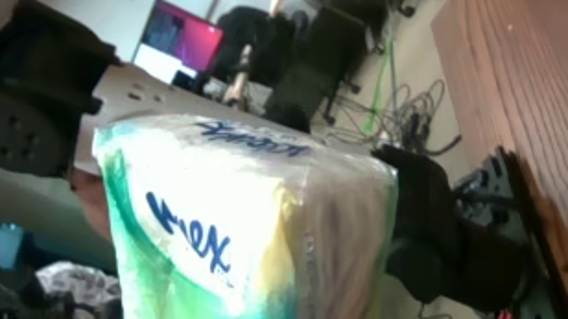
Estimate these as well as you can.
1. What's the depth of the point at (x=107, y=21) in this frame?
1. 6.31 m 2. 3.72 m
2
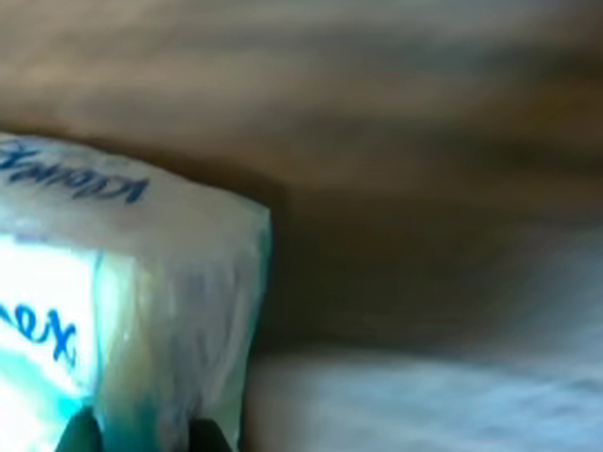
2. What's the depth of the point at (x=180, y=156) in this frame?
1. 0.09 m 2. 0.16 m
1
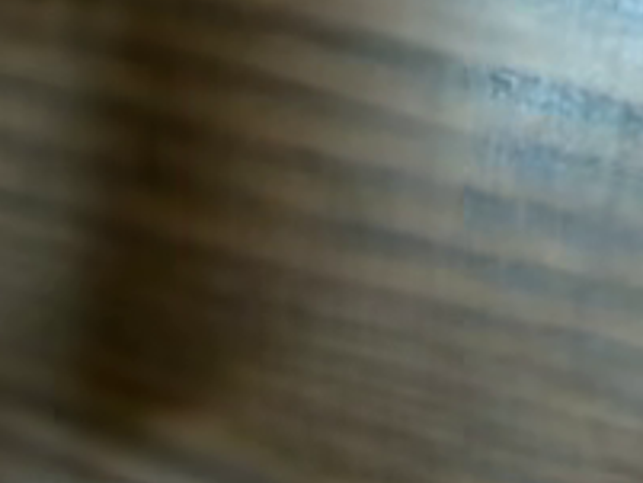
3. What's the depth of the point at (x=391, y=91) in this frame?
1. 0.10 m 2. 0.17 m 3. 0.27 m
1
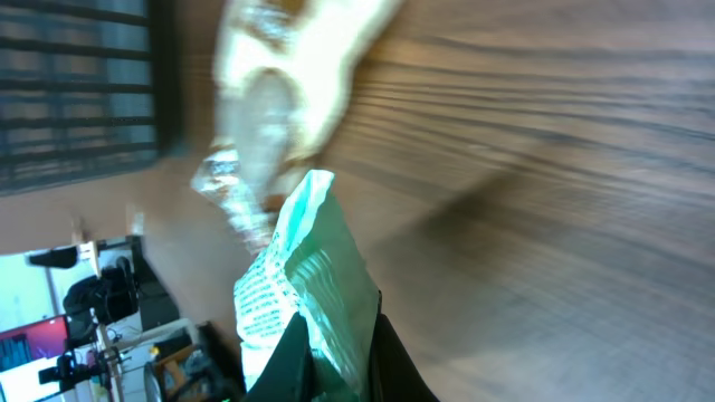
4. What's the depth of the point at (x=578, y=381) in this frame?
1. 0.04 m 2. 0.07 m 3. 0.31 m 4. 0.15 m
4
